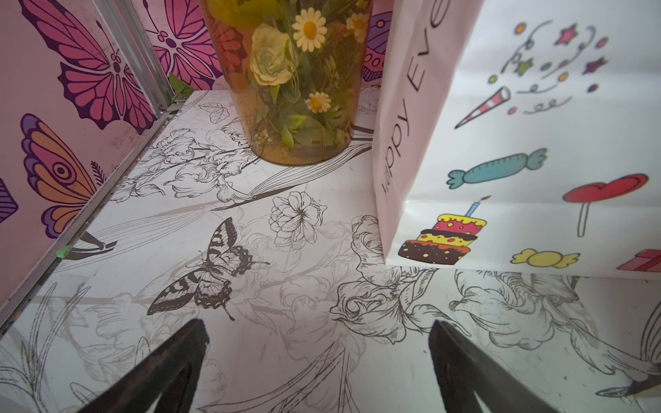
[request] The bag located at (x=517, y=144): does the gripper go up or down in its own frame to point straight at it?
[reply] up
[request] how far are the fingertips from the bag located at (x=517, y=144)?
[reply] 112 millimetres
